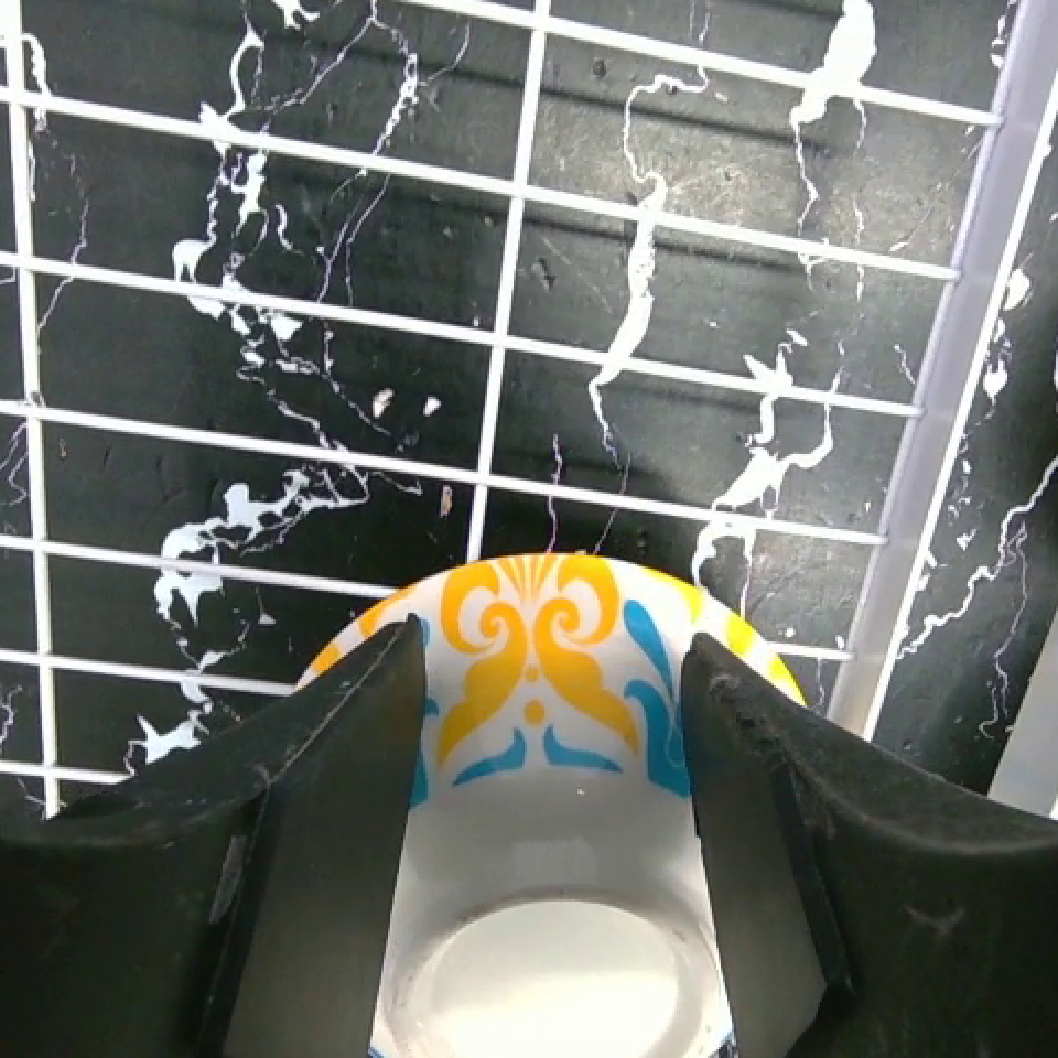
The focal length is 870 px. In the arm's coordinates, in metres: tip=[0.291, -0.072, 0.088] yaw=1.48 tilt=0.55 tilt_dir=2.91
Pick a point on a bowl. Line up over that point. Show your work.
Bowl: at (554, 915)
Spot straight below the gripper: (548, 644)
Error right in the image: about -0.001 m
Error up in the image: about -0.031 m
Image right, in the arm's axes = (cos(yaw), sin(yaw)) = (cos(1.48), sin(1.48)) = (0.091, 0.996)
Image up, in the arm's axes = (-sin(yaw), cos(yaw)) = (-0.996, 0.091)
Move = error right * image right + error up * image up = -0.001 * (0.091, 0.996) + (-0.031) * (-0.996, 0.091) = (0.031, -0.004) m
Target = tip + move = (0.291, -0.072) + (0.031, -0.004) = (0.322, -0.076) m
Length of the move = sqrt(0.031^2 + (-0.004)^2) = 0.031 m
Already lined up (within 0.02 m)? 0.031 >= 0.02, so no
